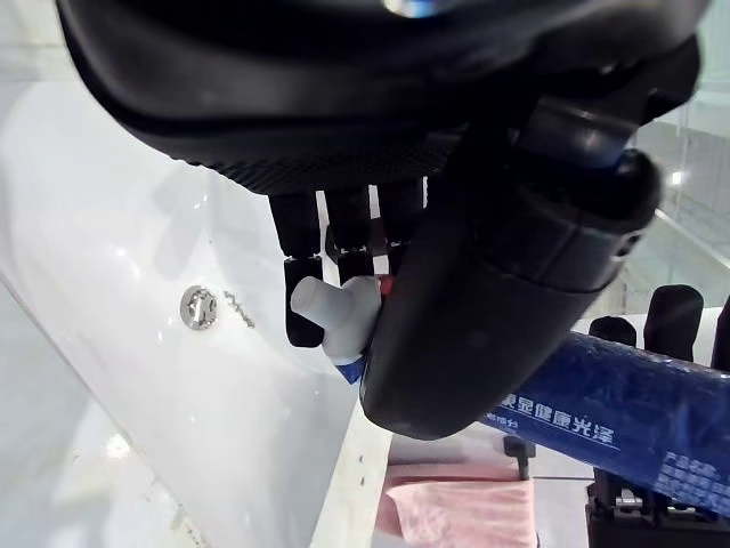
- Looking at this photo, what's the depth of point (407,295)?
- That's 7.2 cm.
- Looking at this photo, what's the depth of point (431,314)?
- That's 6.5 cm.
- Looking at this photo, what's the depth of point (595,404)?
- That's 9.1 cm.
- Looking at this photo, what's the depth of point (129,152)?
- That's 28.6 cm.
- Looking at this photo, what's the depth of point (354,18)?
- That's 4.0 cm.
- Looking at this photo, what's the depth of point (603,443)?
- That's 9.1 cm.
